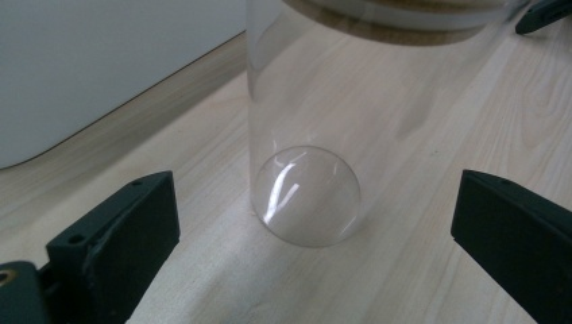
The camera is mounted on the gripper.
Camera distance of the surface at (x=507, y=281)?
That's 7.1 centimetres.
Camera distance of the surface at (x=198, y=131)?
That's 17.7 centimetres.
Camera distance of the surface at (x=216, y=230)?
That's 14.4 centimetres.
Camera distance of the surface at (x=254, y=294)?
That's 13.0 centimetres.
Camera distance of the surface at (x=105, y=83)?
That's 16.3 centimetres.
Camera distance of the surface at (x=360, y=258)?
That's 14.3 centimetres.
